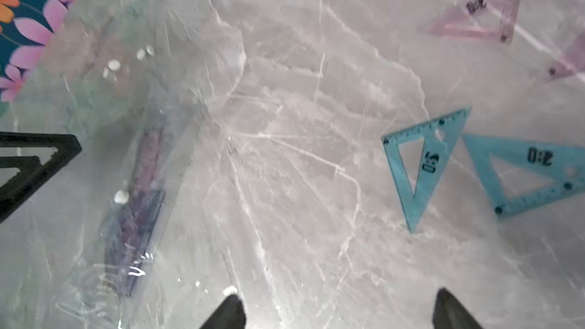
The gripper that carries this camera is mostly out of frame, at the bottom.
Input: hmm, the pouch at [134, 214]... left of my hand or right?
A. left
B. right
Output: A.
Input: What's the remaining forward stroke to the pouch at [134, 214]?
A. 18.8 centimetres
B. 88.4 centimetres
C. 40.8 centimetres
D. 8.7 centimetres
Output: A.
